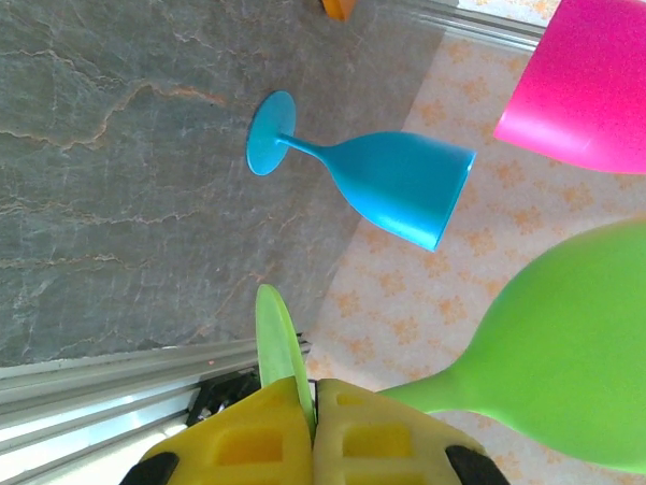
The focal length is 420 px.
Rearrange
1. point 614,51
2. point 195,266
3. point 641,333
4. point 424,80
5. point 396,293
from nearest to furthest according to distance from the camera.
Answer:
point 641,333, point 614,51, point 195,266, point 396,293, point 424,80

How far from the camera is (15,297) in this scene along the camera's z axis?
0.205 metres

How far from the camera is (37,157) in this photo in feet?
0.616

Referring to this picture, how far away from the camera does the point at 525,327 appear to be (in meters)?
0.116

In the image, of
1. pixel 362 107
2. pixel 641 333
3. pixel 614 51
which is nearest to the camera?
pixel 641 333

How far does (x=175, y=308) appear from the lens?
34.2cm

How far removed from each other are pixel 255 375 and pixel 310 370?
0.318 meters

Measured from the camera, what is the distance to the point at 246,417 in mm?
72

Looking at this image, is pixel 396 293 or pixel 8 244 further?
pixel 396 293

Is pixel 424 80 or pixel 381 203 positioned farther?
pixel 424 80

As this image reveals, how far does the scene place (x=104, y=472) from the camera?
0.341 meters

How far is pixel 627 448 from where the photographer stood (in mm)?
103

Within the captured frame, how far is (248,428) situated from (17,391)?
226 millimetres

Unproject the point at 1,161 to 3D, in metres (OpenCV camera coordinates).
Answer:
(-0.135, -0.034, 0.174)

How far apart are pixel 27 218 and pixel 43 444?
0.523 feet

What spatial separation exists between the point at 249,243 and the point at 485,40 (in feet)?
2.409

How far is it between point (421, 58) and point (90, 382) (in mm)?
702

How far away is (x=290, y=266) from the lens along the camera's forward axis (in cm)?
55.5

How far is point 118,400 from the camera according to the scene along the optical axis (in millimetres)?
322

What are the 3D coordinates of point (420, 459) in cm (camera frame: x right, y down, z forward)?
(1.4, 3.1, 6.1)

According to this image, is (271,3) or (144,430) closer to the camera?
(271,3)

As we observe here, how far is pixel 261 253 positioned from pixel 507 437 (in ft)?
1.688

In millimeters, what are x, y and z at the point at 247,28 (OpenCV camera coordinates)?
(-51, -145, 284)
